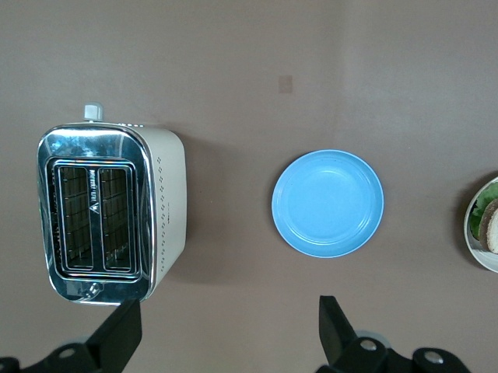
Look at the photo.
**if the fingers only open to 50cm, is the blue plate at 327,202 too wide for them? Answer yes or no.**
no

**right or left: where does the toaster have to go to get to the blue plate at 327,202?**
right

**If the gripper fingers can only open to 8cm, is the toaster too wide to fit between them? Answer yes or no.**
yes

